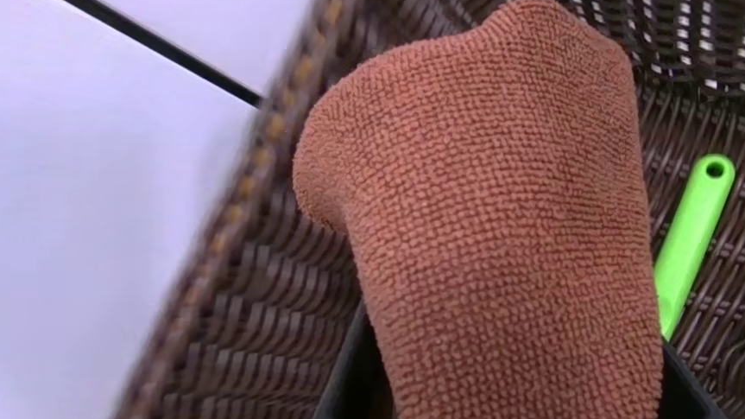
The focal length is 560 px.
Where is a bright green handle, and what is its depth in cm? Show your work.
Pixel: (690, 234)
Opposite edges: (666, 236), (706, 252)
Size in the image = sqrt((706 - 666)**2 + (252 - 236)**2) = 43 px
Physical size ~ 1.5 cm
Depth = focal length * physical size / size in the image = 560 * 1.5 / 43 = 19.5 cm
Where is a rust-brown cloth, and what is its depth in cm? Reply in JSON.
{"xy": [487, 226], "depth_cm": 7.1}
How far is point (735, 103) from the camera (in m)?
0.211
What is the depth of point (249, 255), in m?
0.187
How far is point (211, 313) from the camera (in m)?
0.186
